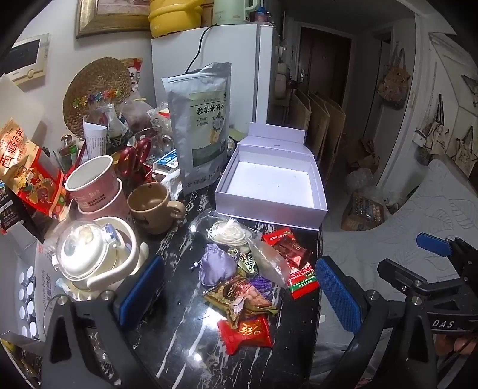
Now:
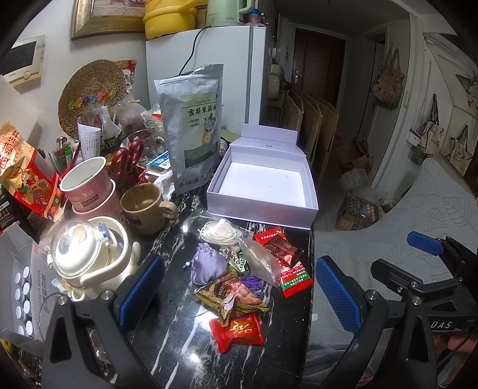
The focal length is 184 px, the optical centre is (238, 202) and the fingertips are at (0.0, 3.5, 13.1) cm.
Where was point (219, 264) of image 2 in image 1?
[228, 265]
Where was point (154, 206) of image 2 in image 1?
[161, 206]
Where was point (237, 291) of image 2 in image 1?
[247, 293]
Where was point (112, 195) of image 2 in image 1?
[119, 194]
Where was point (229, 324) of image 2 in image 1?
[238, 326]
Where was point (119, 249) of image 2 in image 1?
[127, 251]
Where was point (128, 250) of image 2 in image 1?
[136, 251]
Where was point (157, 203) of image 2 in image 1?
[165, 202]
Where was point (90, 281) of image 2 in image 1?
[97, 283]
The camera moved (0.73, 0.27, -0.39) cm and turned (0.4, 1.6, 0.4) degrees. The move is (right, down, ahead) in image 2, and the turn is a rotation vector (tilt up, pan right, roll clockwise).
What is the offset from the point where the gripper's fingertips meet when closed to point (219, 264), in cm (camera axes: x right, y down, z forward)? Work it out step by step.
In image 1: (228, 265)
Lens distortion: small
Without the rotation = (228, 265) rotated by (-0.4, -1.6, -0.4) degrees = (223, 267)
Disparity in x = 223 - 219 = 4 px, too small to triangulate
Estimated depth ≈ 26.5 cm
Right of the camera ≈ -2.8 cm
Down from the camera ≈ 9.3 cm
From the fingertips = (right, down, depth) - fingertips = (-2.8, 9.3, 26.5) - (0.0, 3.5, 13.1) = (-2.8, 5.8, 13.4) cm
If I closed now, would that point be between the fingertips? no
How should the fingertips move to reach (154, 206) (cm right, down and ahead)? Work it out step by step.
In image 1: (161, 206)
Lens distortion: small
Without the rotation = (161, 206) rotated by (-0.4, -1.6, -0.4) degrees = (155, 208)
Disparity in y = 208 - 206 = 2 px, too small to triangulate
Estimated depth ≈ 29.8 cm
Right of the camera ≈ -14.7 cm
Down from the camera ≈ 0.7 cm
From the fingertips = (right, down, depth) - fingertips = (-14.7, 0.7, 29.8) - (0.0, 3.5, 13.1) = (-14.7, -2.8, 16.7) cm
If I closed now, would that point be between the fingertips? no
